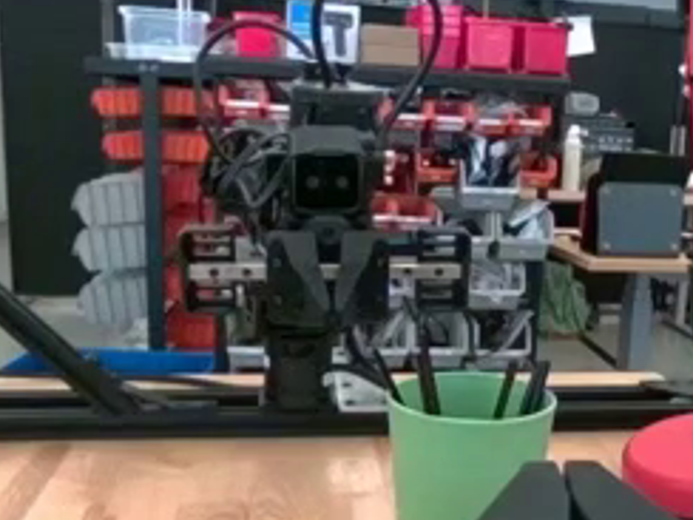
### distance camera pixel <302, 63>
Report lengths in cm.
~229.7 cm

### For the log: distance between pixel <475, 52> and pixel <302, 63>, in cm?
~41.7 cm

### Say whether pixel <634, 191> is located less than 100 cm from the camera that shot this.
no

